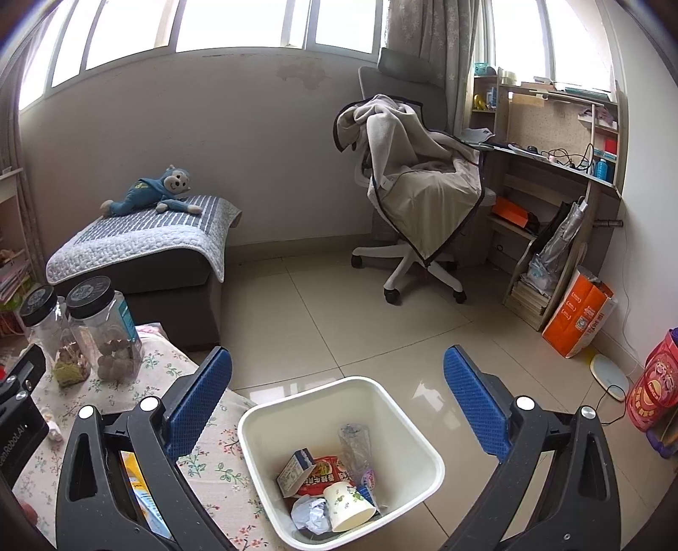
(1) The spot at (x=482, y=312) nearer to the lens than the white trash bin? True or false?
Solution: False.
(2) Locate the office chair with one point.
Solution: (x=404, y=86)
(3) I want to know how far the spot at (x=297, y=130) is from the camera.
Solution: Approximately 41.0 in.
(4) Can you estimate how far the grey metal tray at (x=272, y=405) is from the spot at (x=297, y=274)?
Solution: I'd need a view that shows the grey metal tray, and this one doesn't.
